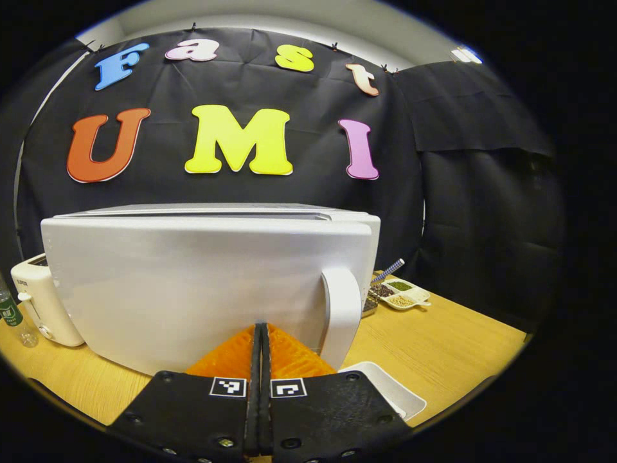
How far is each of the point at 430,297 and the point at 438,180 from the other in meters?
0.634

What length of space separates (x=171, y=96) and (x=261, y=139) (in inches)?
14.51

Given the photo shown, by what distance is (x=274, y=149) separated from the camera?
613 mm

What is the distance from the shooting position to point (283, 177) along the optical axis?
25.05 inches

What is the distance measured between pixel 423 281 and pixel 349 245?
3.118ft

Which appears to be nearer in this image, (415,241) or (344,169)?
(344,169)

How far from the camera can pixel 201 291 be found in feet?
0.395

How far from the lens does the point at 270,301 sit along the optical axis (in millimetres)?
136

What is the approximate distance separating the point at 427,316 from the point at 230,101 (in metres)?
0.896

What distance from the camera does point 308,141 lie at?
656 mm

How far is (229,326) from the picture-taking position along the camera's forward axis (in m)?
0.130

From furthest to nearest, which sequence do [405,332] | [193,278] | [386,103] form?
[386,103]
[405,332]
[193,278]

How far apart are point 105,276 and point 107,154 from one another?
589 mm

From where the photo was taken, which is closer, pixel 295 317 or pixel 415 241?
pixel 295 317

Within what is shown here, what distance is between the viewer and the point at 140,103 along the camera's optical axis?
36.6cm

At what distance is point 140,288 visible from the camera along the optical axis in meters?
0.105

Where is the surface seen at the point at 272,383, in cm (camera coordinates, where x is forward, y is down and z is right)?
(6.5, 7.5, -1.1)

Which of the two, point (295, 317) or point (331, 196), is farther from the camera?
point (331, 196)

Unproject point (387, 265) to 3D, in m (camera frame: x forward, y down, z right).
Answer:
(0.851, 0.164, 0.356)

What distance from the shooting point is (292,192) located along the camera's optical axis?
0.649m

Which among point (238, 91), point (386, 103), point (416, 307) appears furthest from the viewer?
point (386, 103)

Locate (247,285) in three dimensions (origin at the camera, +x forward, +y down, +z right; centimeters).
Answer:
(13.0, 4.2, -4.0)

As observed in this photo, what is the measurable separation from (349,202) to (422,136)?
2.042 feet
